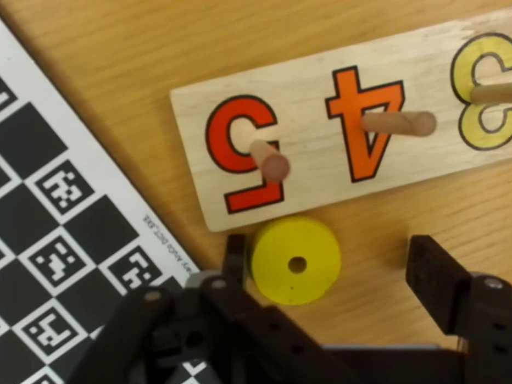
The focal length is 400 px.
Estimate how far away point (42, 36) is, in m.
0.140
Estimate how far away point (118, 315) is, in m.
0.104
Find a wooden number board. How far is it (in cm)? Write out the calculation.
Pixel: (309, 165)
Edge pixels: (385, 38), (420, 180)
Size in the image = sqrt((420 - 385)^2 + (180 - 38)^2) = 146 px
True size: about 5.3 cm
Distance = focal length * true size / size in the image = 400 * 5.3 / 146 = 14.5 cm
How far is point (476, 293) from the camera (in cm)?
11.5
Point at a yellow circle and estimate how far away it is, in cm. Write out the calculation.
Pixel: (290, 283)
Edge pixels: (295, 216), (295, 305)
Size in the image = 305 - 216 = 89 px
True size: about 3.6 cm
Distance = focal length * true size / size in the image = 400 * 3.6 / 89 = 16.2 cm
